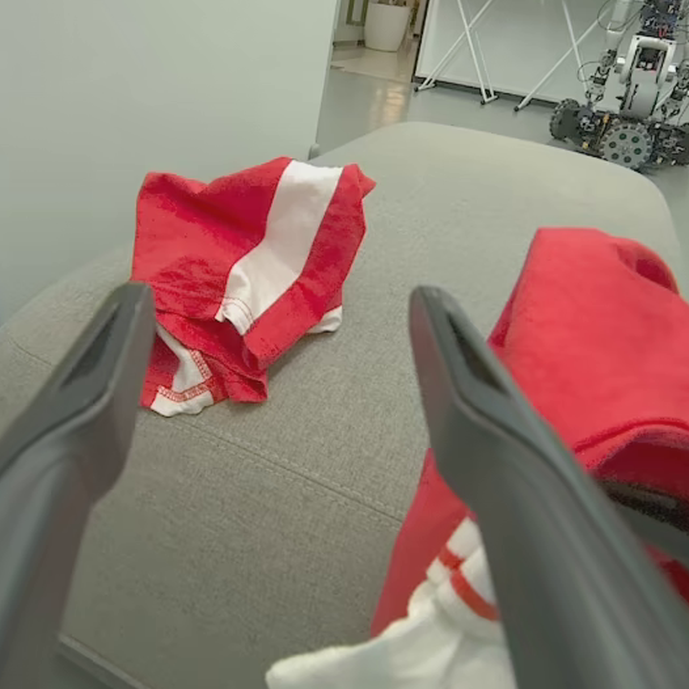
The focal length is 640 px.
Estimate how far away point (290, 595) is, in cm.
35.9
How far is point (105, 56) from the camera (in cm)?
83.6
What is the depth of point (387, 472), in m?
0.365
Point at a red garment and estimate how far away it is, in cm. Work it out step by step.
Pixel: (245, 246)
Edges: (248, 169), (265, 397)
Size in pixels = √((265 - 248)² + (397 - 169)²) = 229 px
Actual size ≈ 15.4 cm
Distance from the camera = focal length × actual size / size in pixels = 640 × 15.4 / 229 = 43.0 cm
